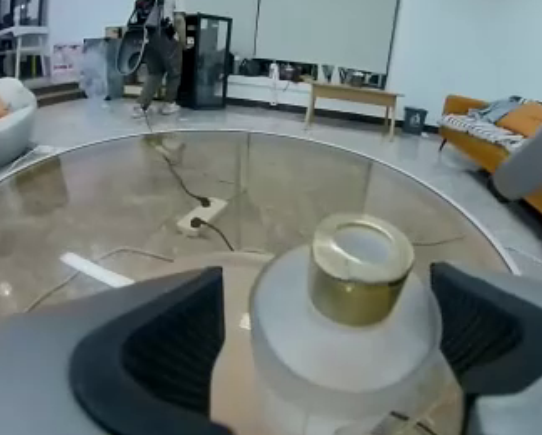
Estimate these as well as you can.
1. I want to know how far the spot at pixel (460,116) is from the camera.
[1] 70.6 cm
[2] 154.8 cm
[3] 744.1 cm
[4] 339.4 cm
[2]
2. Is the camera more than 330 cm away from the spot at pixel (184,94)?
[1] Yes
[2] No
[2]
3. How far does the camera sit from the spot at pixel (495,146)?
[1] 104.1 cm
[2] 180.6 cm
[1]
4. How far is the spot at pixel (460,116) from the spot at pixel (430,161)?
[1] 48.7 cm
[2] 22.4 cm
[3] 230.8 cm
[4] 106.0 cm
[1]
